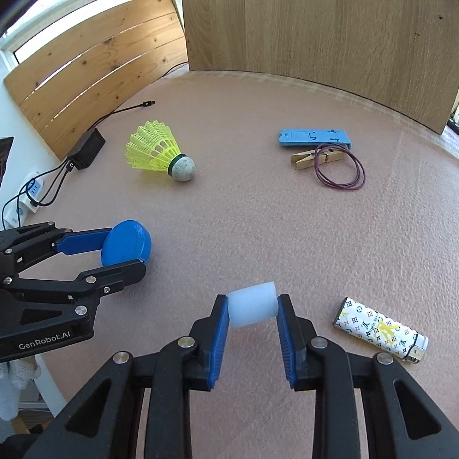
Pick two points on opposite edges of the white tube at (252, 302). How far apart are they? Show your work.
True size ~ 2.0 cm
Edge pixels: (248, 287), (257, 322)
Size in pixels = sqrt((257 - 248)**2 + (322 - 287)**2) = 36 px
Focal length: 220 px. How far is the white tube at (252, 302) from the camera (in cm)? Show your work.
Distance from the camera = focal length * true size / size in pixels = 220 * 2.0 / 36 = 12.2 cm
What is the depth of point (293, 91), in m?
0.280
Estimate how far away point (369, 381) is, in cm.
6.1
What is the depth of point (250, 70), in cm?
33.3
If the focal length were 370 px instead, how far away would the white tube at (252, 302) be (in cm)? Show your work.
Distance from the camera = focal length * true size / size in pixels = 370 * 2.0 / 36 = 20.6 cm
